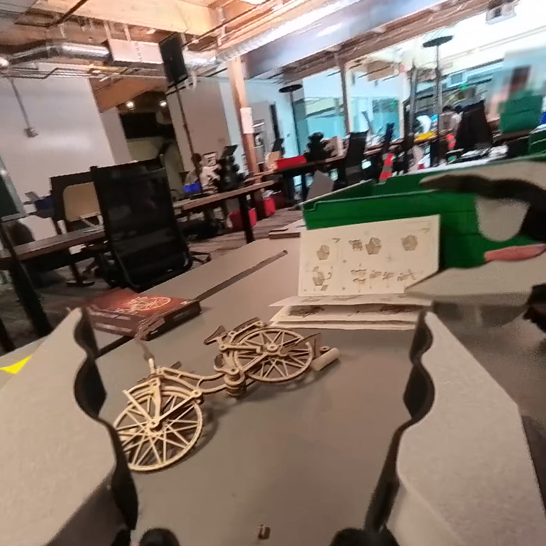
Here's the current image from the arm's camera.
pixel (165, 353) camera depth: 0.40 metres
the dark red box at (142, 316) depth from viewpoint: 0.47 metres
nearest to cam (the green bin at (392, 208)|pixel (13, 311)): the green bin at (392, 208)
pixel (89, 3) observed depth: 5.27 metres
pixel (453, 175) depth from viewpoint: 0.29 metres
pixel (10, 470) range from camera: 0.06 metres
pixel (107, 461) observed depth: 0.07 metres
